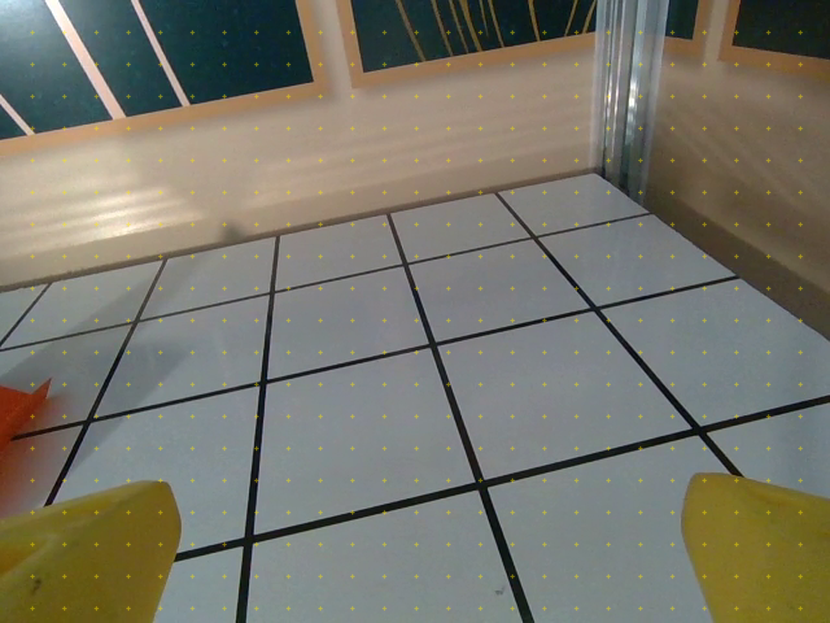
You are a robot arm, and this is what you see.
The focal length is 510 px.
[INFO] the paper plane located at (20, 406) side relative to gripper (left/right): left
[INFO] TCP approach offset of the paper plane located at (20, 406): 6.6 inches
